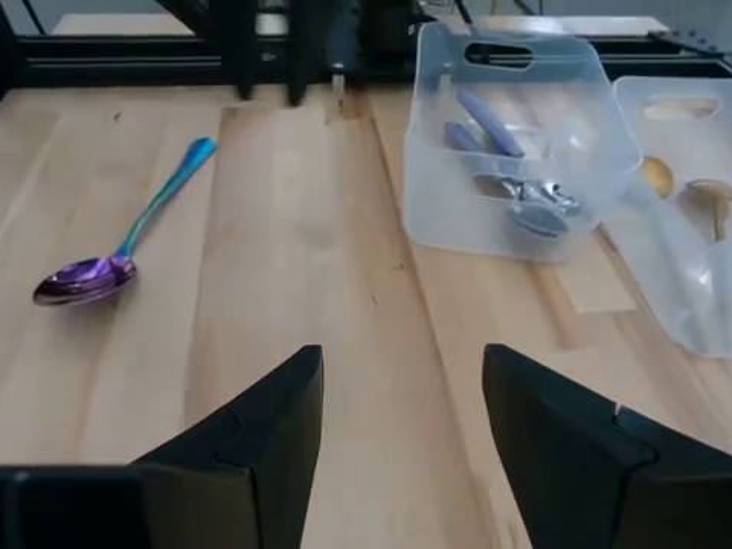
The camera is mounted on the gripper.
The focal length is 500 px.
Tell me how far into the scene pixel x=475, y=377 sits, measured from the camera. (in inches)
The camera is 11 inches from pixel x=475, y=377.
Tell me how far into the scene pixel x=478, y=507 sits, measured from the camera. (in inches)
The camera is 9 inches from pixel x=478, y=507.
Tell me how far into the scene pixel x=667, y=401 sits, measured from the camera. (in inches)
The camera is 11 inches from pixel x=667, y=401.
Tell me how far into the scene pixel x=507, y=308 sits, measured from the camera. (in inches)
The camera is 12 inches from pixel x=507, y=308.
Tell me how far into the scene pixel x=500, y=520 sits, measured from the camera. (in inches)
The camera is 9 inches from pixel x=500, y=520.
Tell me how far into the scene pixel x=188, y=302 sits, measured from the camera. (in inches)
The camera is 12 inches from pixel x=188, y=302.
